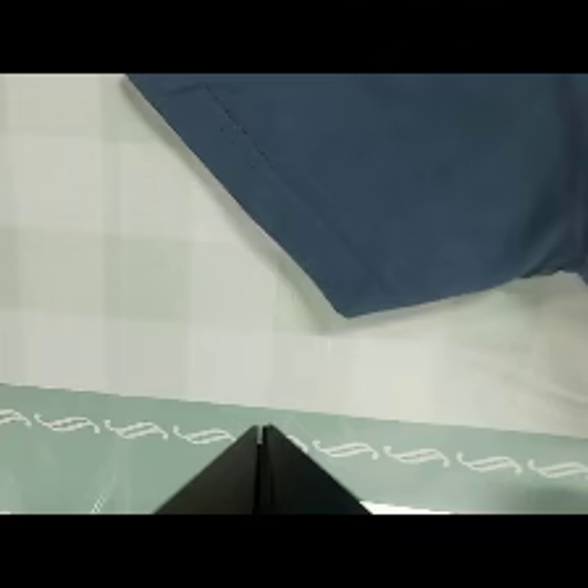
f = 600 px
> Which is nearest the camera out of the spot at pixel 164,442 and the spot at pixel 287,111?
the spot at pixel 287,111
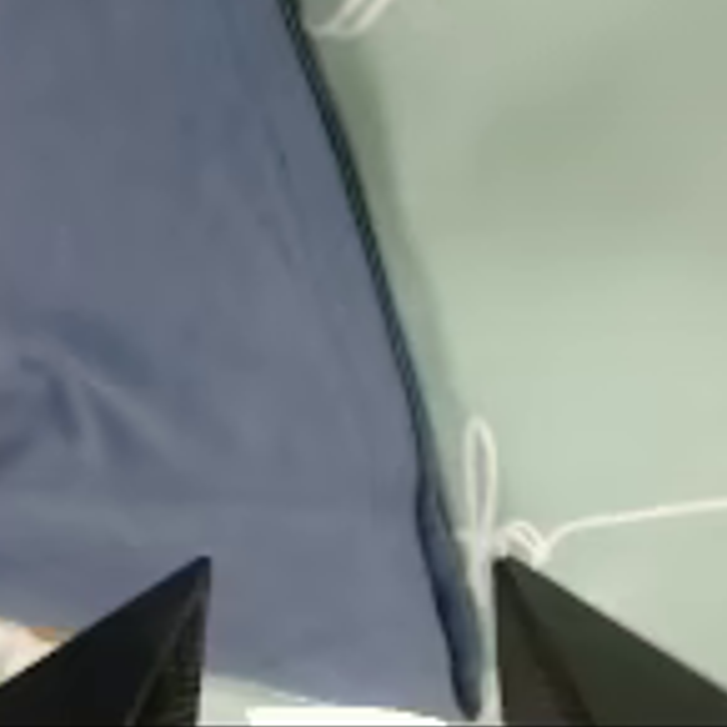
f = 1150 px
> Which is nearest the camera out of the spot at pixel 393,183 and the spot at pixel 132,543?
the spot at pixel 393,183
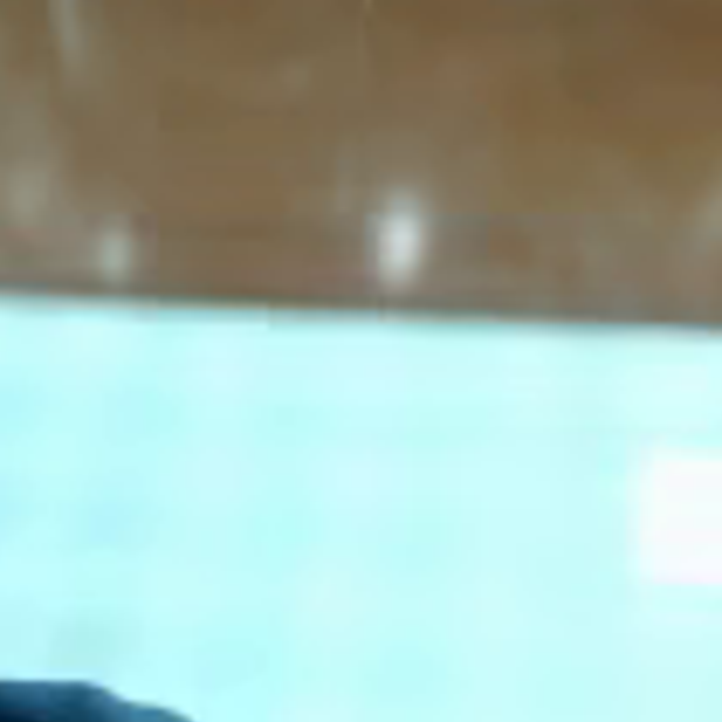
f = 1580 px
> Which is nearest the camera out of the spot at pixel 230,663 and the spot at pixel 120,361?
the spot at pixel 230,663
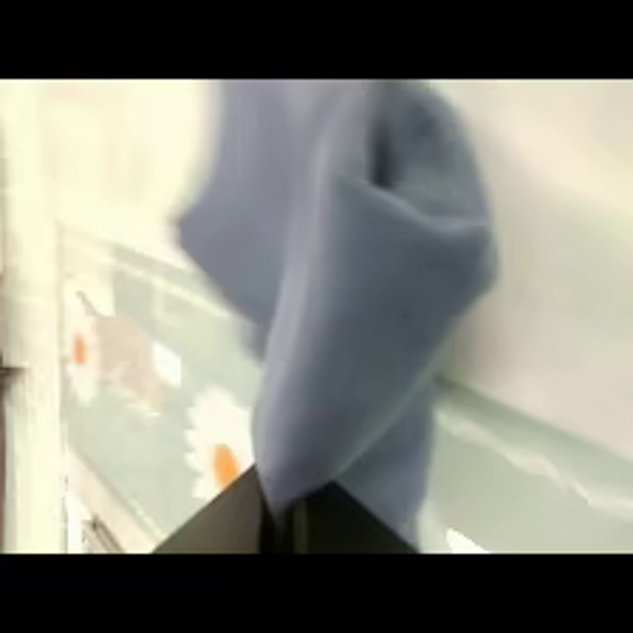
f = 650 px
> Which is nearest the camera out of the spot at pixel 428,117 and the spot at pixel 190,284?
the spot at pixel 428,117
